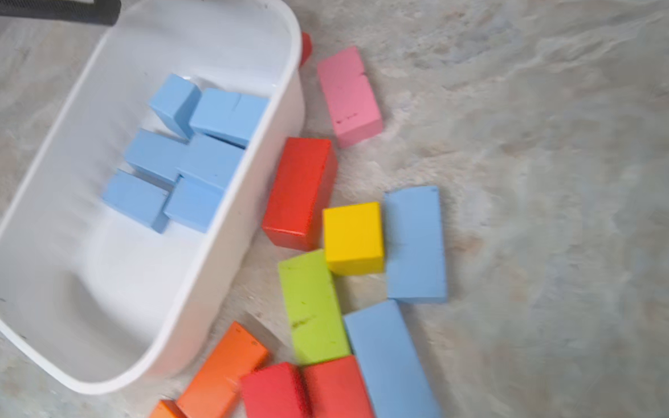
1. Who's closer to the camera, point (110, 304) or point (506, 326)? Reply in plain English.
Point (506, 326) is the nearer one.
2. Who's closer to the camera, point (420, 84) or point (255, 160)? Reply in plain English.
Point (255, 160) is the nearer one.
3. What's the camera depth reading for point (477, 361)? (Unit: centimetres) Reply in plain English.
Looks like 21.6 cm.
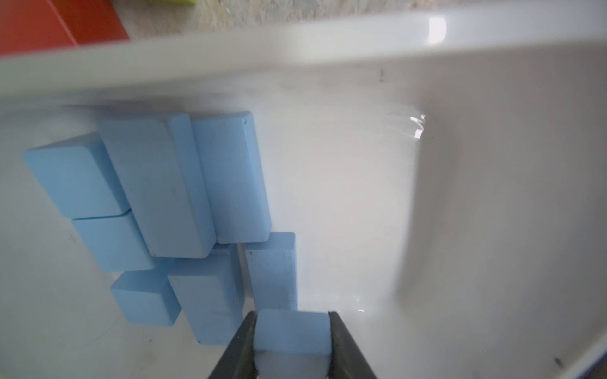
4. Who's closer to the camera, point (278, 321) or point (163, 353)? Reply in plain English.
Point (278, 321) is the nearer one.
5. Who's closer to the camera, point (136, 260) or point (237, 249)? Reply in plain English.
Point (136, 260) is the nearer one.
6. What's the camera depth reading for point (304, 292)? (Unit: centimetres) Reply in plain English.
Looks like 14.8 cm.
